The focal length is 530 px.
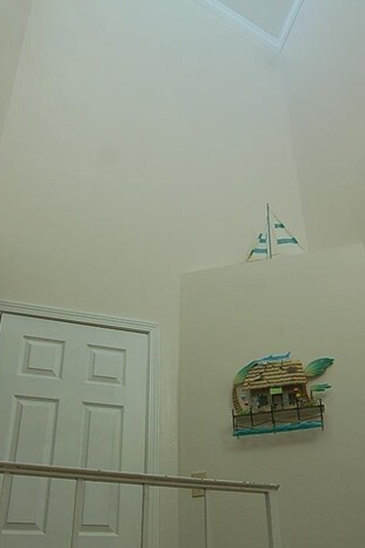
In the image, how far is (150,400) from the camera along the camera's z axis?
268 centimetres

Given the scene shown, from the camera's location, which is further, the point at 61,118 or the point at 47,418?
the point at 61,118

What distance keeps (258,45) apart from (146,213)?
2.54 metres

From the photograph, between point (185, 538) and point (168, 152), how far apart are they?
103 inches

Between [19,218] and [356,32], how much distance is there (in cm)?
254

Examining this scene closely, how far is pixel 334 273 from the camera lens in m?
2.90

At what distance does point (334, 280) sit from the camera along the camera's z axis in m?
2.87

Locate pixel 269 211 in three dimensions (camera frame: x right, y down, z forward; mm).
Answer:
(613, -417, 3735)

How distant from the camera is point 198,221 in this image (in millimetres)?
3565

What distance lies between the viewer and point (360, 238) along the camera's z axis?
303cm

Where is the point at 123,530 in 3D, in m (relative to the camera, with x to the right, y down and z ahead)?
(-0.27, 1.15, 2.23)

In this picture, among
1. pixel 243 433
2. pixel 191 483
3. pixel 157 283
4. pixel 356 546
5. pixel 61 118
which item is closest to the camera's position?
pixel 191 483

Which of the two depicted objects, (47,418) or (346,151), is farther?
(346,151)

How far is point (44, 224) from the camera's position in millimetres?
3191

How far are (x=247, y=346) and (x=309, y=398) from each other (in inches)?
17.5

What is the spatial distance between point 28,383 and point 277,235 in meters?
1.82

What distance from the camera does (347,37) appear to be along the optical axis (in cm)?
387

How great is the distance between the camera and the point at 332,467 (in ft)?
7.51

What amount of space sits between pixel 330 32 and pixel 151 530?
373 cm

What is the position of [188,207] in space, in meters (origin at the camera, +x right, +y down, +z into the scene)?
(0.06, -0.42, 3.62)

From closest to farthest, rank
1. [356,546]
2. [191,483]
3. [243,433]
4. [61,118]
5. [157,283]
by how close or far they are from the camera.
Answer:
[191,483] → [356,546] → [243,433] → [157,283] → [61,118]

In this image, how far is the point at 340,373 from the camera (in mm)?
2534
